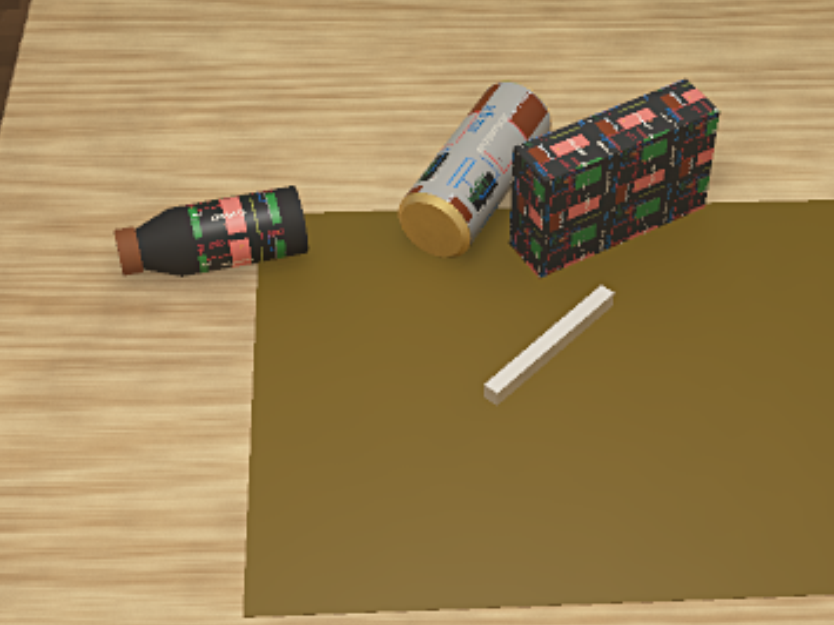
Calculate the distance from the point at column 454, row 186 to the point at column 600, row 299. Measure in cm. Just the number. 11.9
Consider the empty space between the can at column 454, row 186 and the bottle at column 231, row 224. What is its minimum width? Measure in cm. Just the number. 6.2
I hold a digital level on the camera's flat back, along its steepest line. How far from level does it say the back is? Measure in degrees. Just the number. 43
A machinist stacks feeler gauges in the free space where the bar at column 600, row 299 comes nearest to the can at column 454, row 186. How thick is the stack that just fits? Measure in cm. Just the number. 8.1
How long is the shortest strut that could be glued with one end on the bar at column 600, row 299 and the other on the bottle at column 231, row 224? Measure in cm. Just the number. 15.9
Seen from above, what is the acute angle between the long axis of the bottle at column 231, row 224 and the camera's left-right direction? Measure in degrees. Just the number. 15
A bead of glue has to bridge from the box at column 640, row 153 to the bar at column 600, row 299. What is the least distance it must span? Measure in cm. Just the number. 3.4
